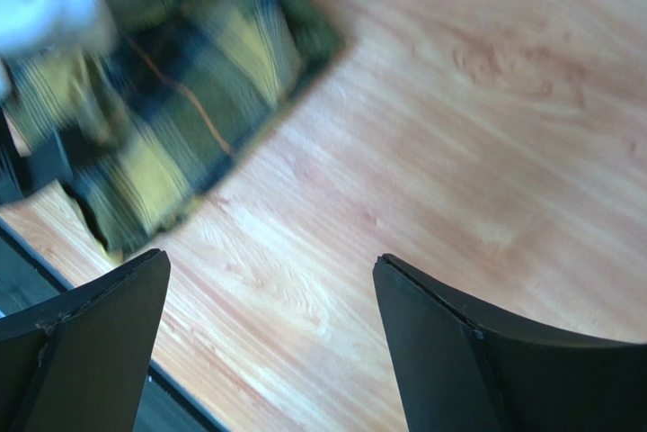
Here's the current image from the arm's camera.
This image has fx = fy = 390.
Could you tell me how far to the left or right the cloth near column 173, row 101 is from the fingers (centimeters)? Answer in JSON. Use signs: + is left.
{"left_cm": 6.6}
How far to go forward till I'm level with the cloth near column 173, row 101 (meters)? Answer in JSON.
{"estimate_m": 0.147}
